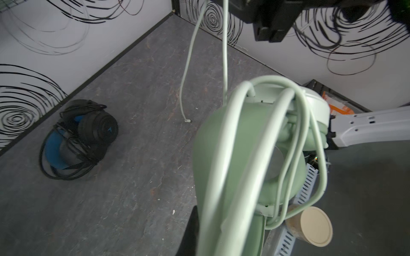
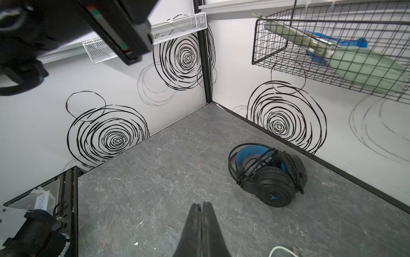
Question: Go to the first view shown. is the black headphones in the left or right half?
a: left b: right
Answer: a: left

